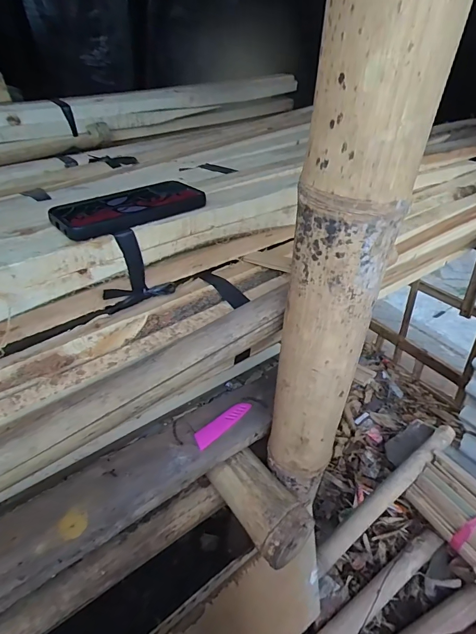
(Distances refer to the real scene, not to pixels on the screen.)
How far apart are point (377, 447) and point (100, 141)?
110.1cm

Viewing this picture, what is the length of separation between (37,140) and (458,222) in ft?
2.695

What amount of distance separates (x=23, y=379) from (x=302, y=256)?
0.943 feet

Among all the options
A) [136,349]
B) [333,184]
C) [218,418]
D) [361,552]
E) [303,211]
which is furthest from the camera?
[361,552]

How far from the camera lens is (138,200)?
44.8cm

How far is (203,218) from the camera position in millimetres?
460

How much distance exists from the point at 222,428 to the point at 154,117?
778 millimetres

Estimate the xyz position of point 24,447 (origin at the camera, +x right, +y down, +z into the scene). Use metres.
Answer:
(-0.176, 0.107, 0.319)

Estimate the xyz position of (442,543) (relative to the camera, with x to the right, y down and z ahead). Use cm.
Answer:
(48.3, 53.5, 91.6)

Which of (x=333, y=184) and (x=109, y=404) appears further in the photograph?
(x=109, y=404)

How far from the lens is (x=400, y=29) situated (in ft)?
0.719

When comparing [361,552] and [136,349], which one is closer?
[136,349]

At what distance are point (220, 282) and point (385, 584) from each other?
2.515ft

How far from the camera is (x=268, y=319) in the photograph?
422mm

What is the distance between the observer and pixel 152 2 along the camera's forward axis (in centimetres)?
124.3

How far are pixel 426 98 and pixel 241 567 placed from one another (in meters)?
0.581

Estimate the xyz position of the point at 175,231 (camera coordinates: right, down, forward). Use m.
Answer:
(-0.072, -0.098, 0.444)

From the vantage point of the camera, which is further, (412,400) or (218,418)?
(412,400)

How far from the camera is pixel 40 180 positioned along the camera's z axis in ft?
2.156

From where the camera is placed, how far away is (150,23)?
1280 mm

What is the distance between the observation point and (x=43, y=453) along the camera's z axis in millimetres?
326

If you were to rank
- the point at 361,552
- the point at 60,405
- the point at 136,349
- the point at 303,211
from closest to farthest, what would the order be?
the point at 303,211, the point at 60,405, the point at 136,349, the point at 361,552

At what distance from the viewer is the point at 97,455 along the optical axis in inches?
20.89
